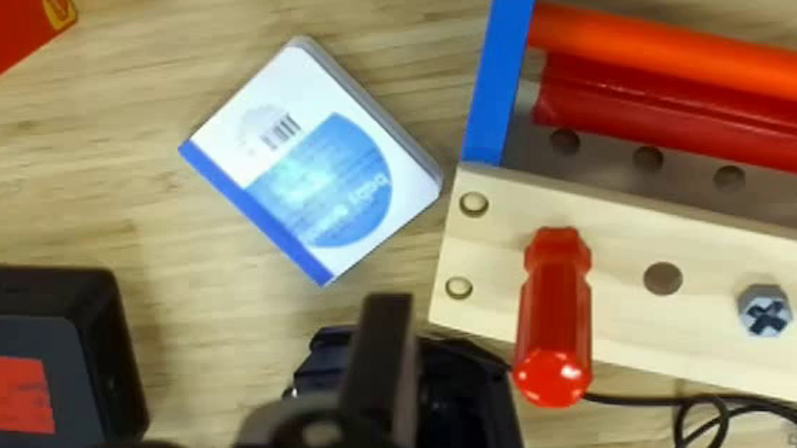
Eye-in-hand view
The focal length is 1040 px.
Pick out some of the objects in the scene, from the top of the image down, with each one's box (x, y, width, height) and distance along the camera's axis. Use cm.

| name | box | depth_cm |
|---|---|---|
| white blue small book | [179, 37, 263, 249] | 48.8 |
| red toy screwdriver | [513, 228, 79, 180] | 31.8 |

